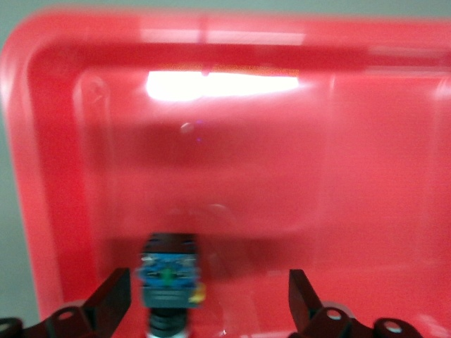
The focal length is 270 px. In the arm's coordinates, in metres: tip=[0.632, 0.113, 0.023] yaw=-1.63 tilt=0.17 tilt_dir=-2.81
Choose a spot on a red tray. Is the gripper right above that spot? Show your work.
Red tray: pixel (285, 139)
Where the gripper would land: (210, 248)
Error right in the picture: about 0.054 m
Error up in the picture: about 0.076 m
Picture right, in the arm's axes = (cos(yaw), sin(yaw)) = (cos(-1.63), sin(-1.63)) = (-0.059, -0.998)
Picture up, in the arm's axes = (-sin(yaw), cos(yaw)) = (0.998, -0.059)
Move = error right * picture right + error up * picture up = 0.054 * (-0.059, -0.998) + 0.076 * (0.998, -0.059) = (0.073, -0.058) m
New position = tip + move = (0.632, 0.113) + (0.073, -0.058) = (0.705, 0.055) m
Distance to move = sqrt(0.073^2 + (-0.058)^2) = 0.093 m
Lined up (within 0.02 m)? 0.093 >= 0.02, so no
